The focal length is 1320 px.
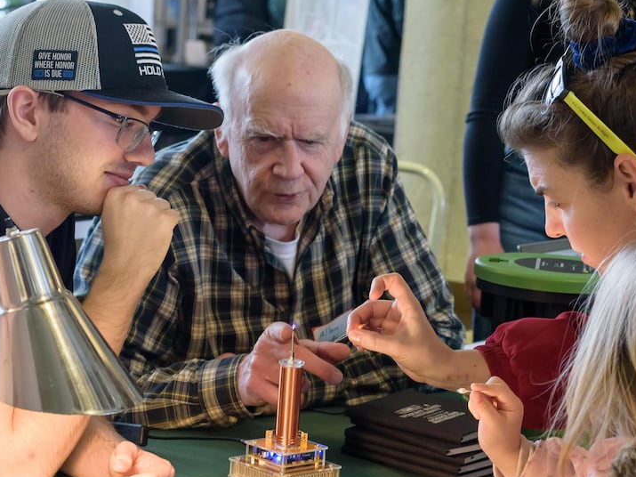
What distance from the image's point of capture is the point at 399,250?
2778 mm

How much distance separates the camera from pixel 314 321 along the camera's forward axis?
8.74 ft

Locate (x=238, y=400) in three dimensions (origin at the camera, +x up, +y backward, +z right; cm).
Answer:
(-28, -228, -14)

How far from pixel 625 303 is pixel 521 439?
1.15ft

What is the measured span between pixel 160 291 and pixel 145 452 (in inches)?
28.8

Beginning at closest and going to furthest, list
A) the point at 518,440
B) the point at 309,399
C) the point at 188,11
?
1. the point at 518,440
2. the point at 309,399
3. the point at 188,11

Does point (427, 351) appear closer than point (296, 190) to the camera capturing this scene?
Yes

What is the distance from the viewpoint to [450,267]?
6.51 metres

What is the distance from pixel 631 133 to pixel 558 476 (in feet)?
1.43

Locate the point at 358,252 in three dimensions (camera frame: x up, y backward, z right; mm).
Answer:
(-29, -2751, 84)

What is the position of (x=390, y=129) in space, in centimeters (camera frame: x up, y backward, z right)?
(61, -745, 41)

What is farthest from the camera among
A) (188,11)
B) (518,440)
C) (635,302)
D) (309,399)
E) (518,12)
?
(188,11)

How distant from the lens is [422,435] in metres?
2.08

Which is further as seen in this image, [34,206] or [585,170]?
[34,206]

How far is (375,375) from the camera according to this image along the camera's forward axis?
2.54 meters

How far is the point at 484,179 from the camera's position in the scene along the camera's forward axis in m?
3.71

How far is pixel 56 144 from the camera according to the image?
2.02 meters

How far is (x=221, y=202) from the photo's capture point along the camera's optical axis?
266 centimetres

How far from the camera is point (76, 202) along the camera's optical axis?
2075 millimetres

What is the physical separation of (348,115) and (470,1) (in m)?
3.75

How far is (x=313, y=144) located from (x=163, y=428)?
67cm

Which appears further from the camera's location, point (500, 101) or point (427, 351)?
point (500, 101)

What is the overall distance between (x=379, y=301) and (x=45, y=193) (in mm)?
552
